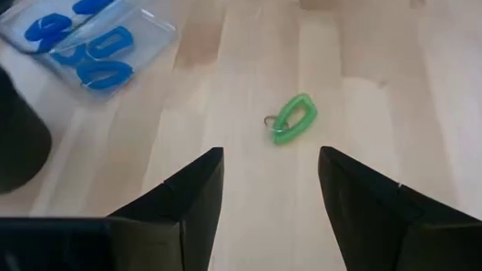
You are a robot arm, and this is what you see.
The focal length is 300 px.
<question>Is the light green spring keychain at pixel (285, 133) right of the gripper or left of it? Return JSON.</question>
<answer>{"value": "right"}</answer>
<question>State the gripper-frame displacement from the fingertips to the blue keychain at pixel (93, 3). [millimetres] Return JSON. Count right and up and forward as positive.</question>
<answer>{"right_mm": -209, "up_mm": 57, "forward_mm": 304}</answer>
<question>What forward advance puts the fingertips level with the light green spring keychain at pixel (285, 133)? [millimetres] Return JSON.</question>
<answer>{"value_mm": 181}</answer>
